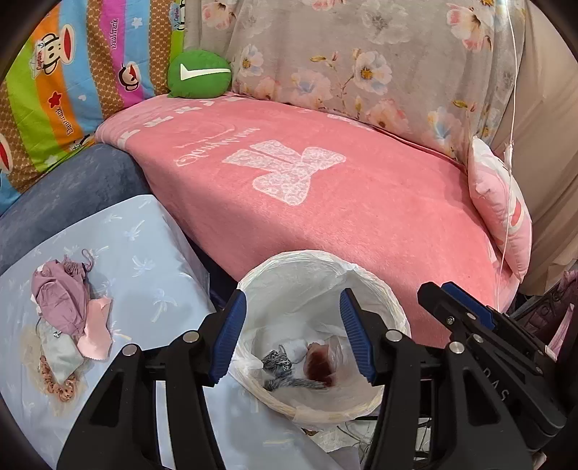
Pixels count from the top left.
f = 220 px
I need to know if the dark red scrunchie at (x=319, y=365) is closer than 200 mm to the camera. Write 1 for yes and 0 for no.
0
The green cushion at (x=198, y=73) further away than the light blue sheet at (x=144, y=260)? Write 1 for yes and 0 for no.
1
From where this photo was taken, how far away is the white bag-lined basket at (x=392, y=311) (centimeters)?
It's roughly 29.7 cm from the lens.
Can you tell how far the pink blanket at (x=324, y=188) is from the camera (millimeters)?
440 mm or so.
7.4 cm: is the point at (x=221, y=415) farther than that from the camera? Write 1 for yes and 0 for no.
1
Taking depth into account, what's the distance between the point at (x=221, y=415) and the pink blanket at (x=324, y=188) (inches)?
I'd say 16.6 in.
